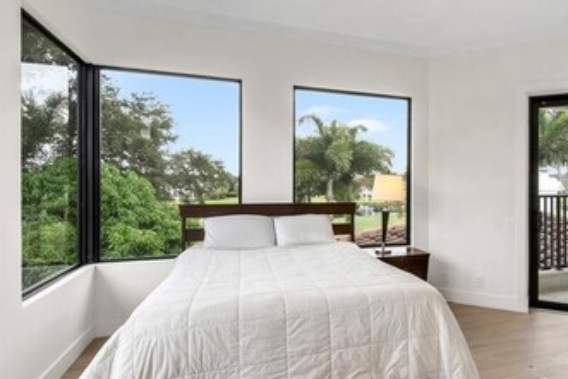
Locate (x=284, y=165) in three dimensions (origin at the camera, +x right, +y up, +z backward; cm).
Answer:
(5, 23, -426)

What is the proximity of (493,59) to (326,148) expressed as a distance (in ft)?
6.37

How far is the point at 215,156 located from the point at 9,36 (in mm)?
1869

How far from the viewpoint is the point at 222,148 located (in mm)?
4190

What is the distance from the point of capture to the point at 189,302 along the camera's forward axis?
1.89 m

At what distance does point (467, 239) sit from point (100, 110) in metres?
3.59

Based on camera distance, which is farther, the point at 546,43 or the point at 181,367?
the point at 546,43

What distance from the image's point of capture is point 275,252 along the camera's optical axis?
322 centimetres

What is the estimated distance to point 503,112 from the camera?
13.3ft

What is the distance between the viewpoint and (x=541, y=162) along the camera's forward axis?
13.2 feet

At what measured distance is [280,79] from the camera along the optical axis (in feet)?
14.0

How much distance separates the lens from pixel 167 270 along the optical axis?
4.03 metres

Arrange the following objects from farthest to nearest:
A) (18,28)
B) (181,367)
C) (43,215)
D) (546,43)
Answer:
1. (546,43)
2. (43,215)
3. (18,28)
4. (181,367)

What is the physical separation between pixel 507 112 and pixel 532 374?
8.33 ft

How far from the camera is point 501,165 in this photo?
406 centimetres

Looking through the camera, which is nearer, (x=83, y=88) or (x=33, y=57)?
(x=33, y=57)

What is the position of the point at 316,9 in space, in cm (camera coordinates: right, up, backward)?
(31, 152, -372)

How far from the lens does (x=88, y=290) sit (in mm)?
3771

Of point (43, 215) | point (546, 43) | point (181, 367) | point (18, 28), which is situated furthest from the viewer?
point (546, 43)

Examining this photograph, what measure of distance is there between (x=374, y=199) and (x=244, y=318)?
96.4 inches

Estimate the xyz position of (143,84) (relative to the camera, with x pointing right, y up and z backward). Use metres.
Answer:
(-1.14, 0.90, -4.08)

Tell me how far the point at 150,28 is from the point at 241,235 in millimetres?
1928
